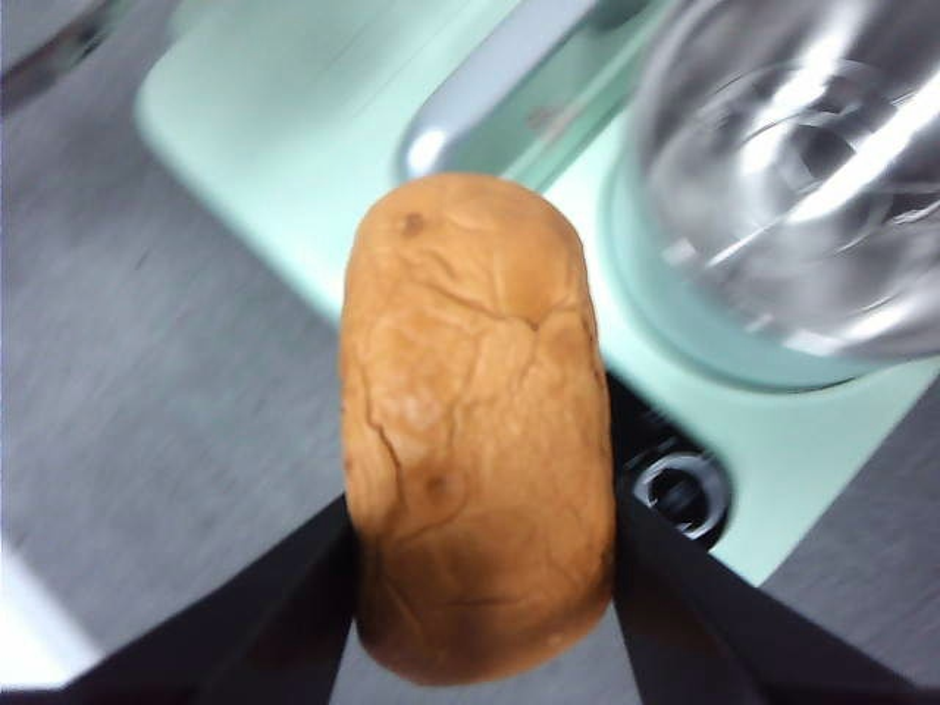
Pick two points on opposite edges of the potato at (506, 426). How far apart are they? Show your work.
Actual span ≈ 4.3 cm
Edges: (343, 435), (610, 421)
Span in the image = sqrt((610 - 343)^2 + (435 - 421)^2) = 267 px
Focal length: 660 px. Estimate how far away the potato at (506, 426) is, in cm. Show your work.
Depth = focal length * actual span / span in the image = 660 * 4.3 / 267 = 10.6 cm
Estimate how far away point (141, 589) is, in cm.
34.5
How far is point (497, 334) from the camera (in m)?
0.103
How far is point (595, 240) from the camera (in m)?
0.301
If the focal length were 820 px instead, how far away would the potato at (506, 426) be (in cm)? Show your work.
Depth = focal length * actual span / span in the image = 820 * 4.3 / 267 = 13.2 cm
